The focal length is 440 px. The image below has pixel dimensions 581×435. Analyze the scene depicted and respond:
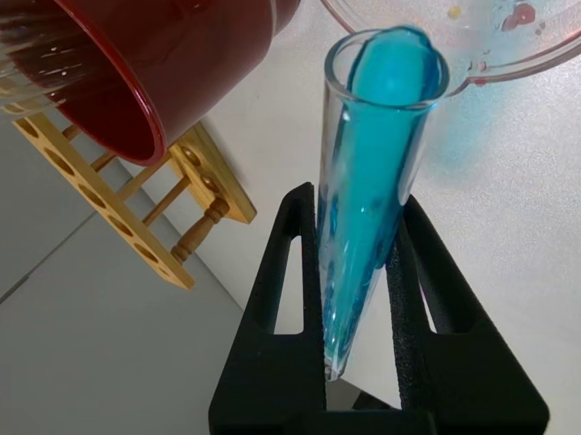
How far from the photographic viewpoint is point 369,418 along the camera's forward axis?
0.204 feet

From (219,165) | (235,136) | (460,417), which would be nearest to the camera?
(460,417)

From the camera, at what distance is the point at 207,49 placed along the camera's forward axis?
14.4 centimetres

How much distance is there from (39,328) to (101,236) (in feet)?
0.389

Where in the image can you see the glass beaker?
(494, 39)

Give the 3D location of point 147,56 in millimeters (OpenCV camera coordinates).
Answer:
(-41, -46, 127)

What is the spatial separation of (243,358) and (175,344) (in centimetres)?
60.4

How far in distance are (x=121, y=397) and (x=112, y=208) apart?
40.0 centimetres

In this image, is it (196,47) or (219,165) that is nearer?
(196,47)

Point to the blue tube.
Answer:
(372,175)

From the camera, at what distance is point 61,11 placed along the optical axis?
137mm

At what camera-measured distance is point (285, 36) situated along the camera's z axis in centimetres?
20.5

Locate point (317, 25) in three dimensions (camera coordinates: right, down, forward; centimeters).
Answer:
(1.2, -8.4, 19.0)

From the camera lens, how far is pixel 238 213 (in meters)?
0.376

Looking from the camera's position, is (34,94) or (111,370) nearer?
(34,94)

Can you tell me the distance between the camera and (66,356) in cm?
52.4

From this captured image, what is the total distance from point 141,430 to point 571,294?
0.592 meters

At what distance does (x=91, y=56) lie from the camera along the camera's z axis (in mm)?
163

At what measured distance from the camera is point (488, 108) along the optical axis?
0.167m
